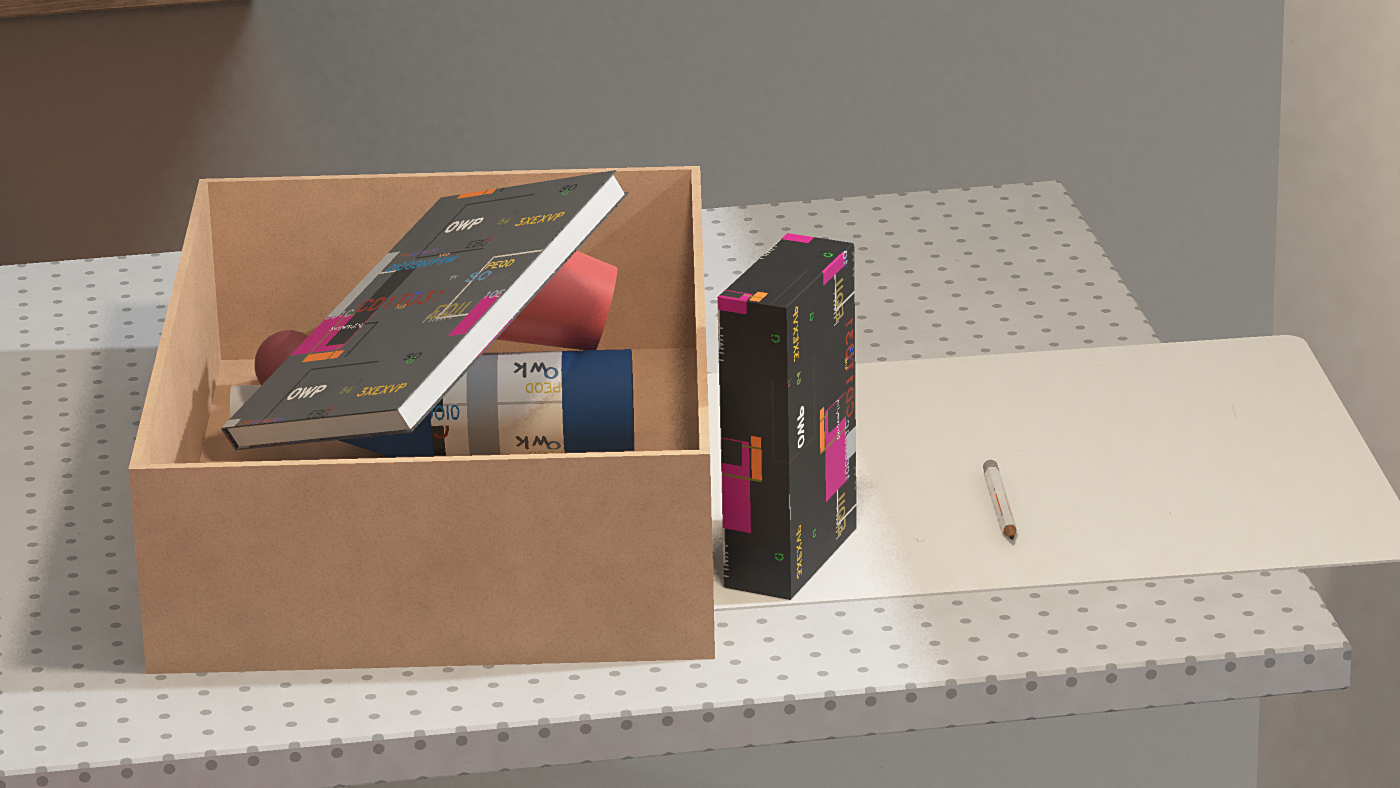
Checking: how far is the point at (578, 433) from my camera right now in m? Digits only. 2.49
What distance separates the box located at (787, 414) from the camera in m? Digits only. 2.30
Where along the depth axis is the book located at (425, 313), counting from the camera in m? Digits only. 2.38
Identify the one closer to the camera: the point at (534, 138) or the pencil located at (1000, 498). pencil located at (1000, 498)
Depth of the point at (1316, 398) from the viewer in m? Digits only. 2.57
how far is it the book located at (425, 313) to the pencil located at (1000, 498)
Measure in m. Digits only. 0.34
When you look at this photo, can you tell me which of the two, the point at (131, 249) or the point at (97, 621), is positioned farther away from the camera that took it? point at (131, 249)
